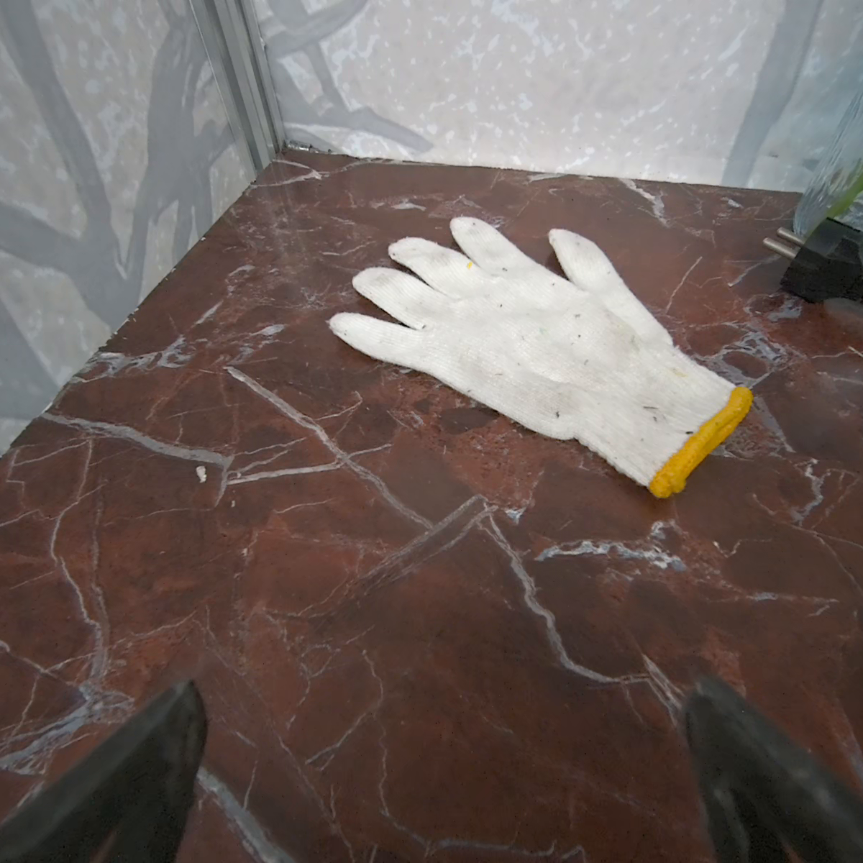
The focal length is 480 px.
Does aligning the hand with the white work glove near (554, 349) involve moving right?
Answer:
yes
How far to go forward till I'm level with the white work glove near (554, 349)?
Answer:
approximately 16.9 cm
